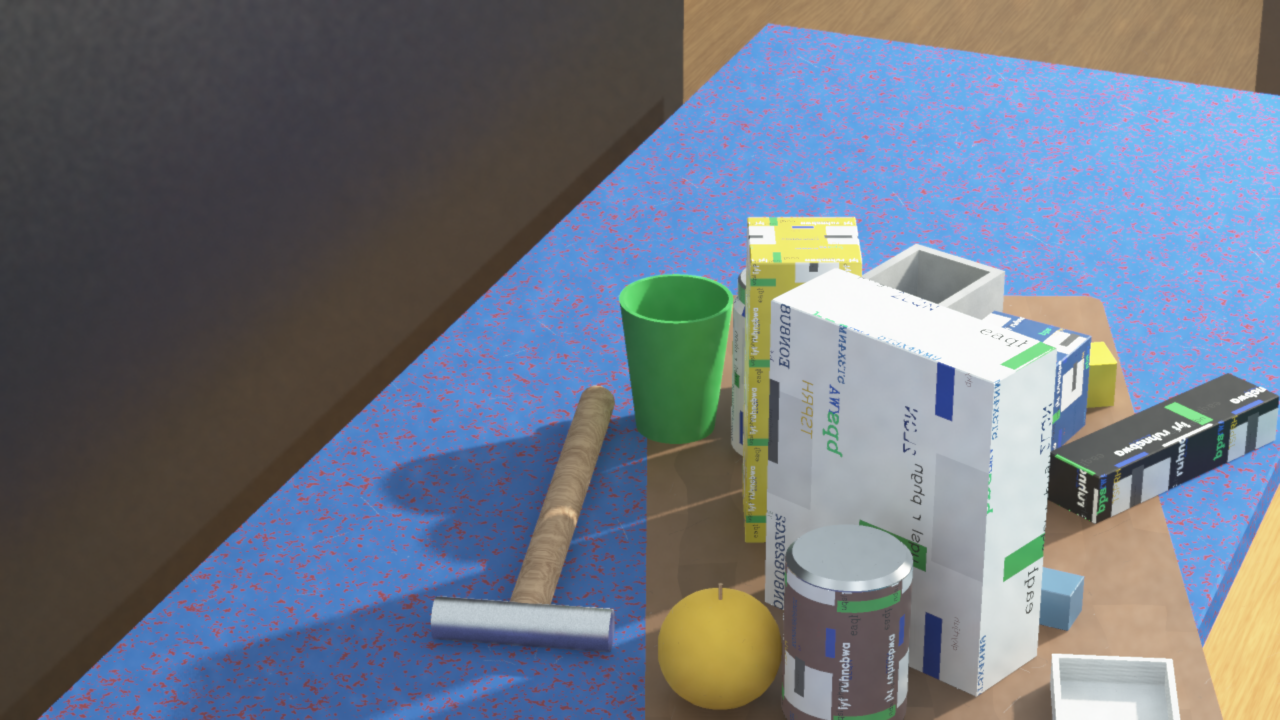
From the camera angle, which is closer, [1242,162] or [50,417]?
[50,417]

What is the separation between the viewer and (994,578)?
187.4cm

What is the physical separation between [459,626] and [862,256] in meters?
0.644

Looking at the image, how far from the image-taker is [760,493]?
6.726ft

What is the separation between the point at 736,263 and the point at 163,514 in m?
0.523

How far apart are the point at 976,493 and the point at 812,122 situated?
0.914m

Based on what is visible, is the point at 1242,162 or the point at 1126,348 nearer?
the point at 1126,348

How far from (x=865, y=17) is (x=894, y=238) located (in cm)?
273.4

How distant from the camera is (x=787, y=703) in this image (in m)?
1.867

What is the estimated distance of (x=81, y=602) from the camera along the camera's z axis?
2.087 metres

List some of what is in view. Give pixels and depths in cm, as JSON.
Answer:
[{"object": "box", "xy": [916, 460], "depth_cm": 186.8}, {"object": "can", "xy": [846, 625], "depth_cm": 181.6}]

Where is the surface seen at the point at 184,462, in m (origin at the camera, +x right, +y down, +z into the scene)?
(-0.314, 0.071, 2.189)

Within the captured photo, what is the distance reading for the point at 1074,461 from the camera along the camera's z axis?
209.2 centimetres

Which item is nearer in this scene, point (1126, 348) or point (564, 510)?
point (564, 510)

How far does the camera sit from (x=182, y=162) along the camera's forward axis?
2.113 meters

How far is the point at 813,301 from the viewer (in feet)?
6.241

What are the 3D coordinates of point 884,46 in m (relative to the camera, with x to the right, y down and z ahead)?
(0.222, -0.284, 2.875)

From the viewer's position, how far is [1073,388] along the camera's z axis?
7.145 ft
